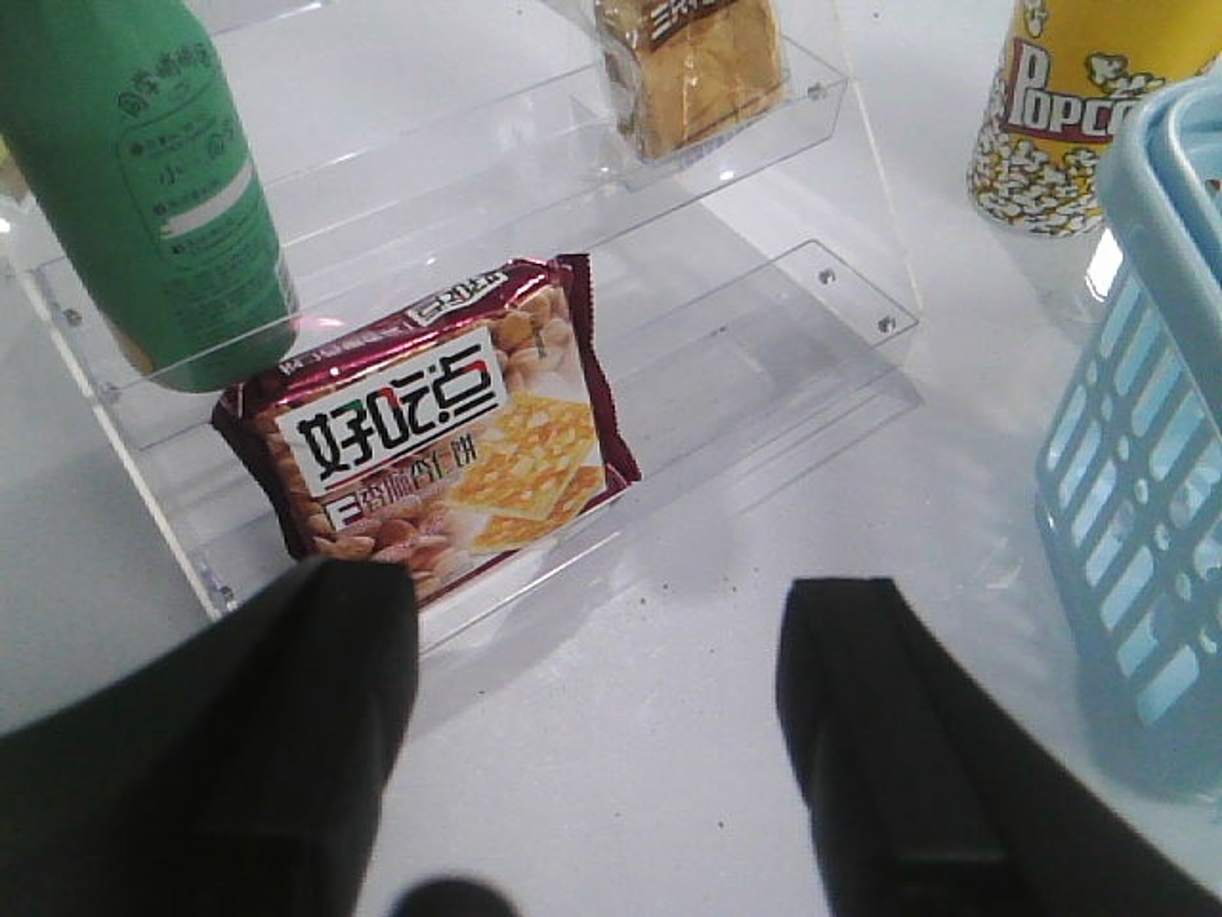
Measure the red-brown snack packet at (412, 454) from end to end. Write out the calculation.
Actual span: about 13.6 cm
Edge pixels: (279, 515), (601, 370)
Span in the image = sqrt((601 - 279)^2 + (515 - 370)^2) = 353 px
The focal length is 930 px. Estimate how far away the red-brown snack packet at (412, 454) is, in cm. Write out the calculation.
Depth = focal length * actual span / span in the image = 930 * 13.6 / 353 = 35.8 cm
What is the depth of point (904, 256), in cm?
55.0
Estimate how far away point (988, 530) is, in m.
0.433
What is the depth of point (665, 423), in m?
0.470
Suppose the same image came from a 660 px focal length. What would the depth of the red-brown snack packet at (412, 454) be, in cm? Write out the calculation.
Depth = focal length * actual span / span in the image = 660 * 13.6 / 353 = 25.4 cm
